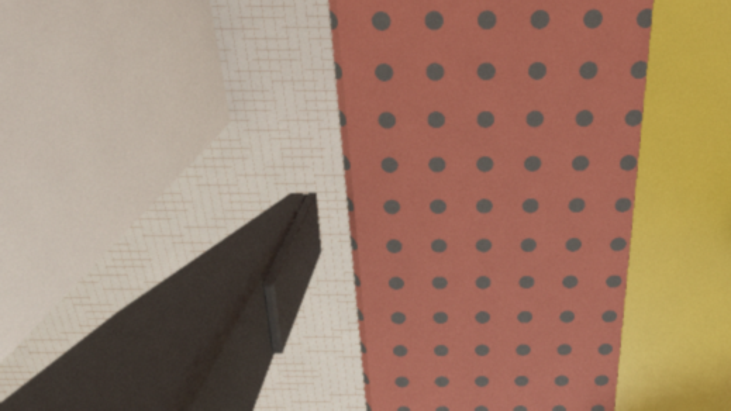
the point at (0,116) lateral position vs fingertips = left: 13 inches
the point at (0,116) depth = 16 inches
